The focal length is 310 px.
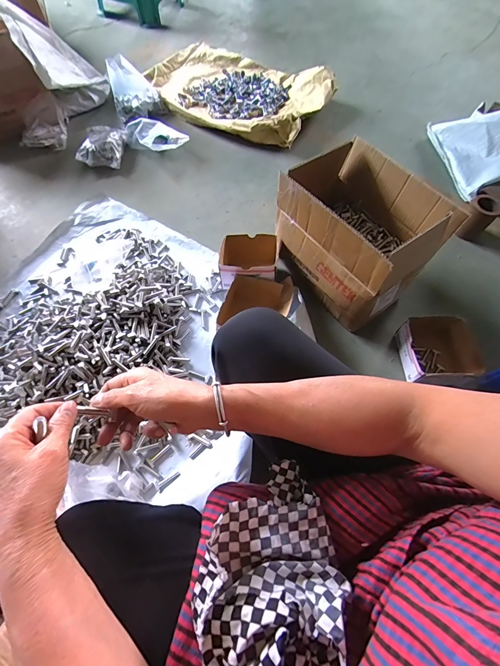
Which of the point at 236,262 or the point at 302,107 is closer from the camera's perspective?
the point at 236,262

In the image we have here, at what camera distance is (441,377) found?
67.0 cm

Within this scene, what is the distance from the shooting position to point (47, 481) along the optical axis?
248mm

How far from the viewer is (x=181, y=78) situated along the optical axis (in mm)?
1306

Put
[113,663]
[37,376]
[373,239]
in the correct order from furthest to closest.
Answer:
[373,239] → [37,376] → [113,663]

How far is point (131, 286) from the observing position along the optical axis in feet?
2.577

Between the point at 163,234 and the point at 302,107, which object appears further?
the point at 302,107

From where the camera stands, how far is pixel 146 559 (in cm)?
27.3

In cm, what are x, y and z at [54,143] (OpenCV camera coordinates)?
(-70.9, -68.8, 110.9)

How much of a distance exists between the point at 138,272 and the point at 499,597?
0.857 m

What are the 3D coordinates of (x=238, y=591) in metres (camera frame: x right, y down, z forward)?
(-0.010, 0.215, 0.255)

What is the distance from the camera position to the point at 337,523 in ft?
1.009

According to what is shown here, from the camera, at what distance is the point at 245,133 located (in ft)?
3.607

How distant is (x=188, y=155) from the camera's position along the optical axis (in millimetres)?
1108

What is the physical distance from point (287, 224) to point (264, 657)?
746 millimetres

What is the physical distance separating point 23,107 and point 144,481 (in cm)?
128.4

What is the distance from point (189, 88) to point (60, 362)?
124.5 centimetres

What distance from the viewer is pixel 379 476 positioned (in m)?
0.325

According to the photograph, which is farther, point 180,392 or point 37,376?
point 37,376

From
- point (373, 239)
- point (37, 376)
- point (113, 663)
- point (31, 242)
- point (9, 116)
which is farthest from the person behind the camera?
point (9, 116)

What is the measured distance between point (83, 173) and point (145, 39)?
859 mm

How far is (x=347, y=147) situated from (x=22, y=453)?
841 mm

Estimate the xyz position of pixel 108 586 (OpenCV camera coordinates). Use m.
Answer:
(-0.116, 0.207, 0.249)
